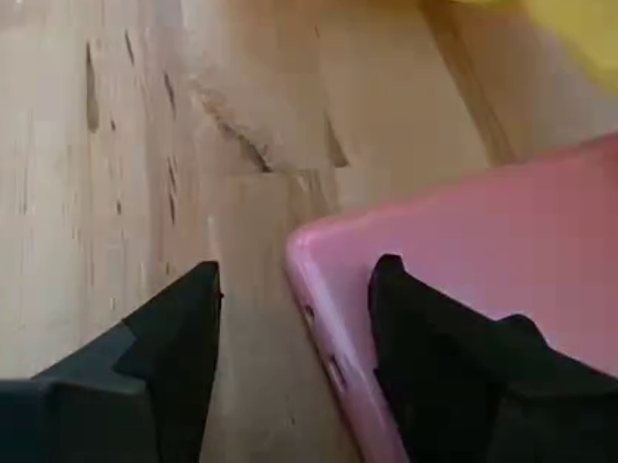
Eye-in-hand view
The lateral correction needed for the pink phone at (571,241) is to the right.
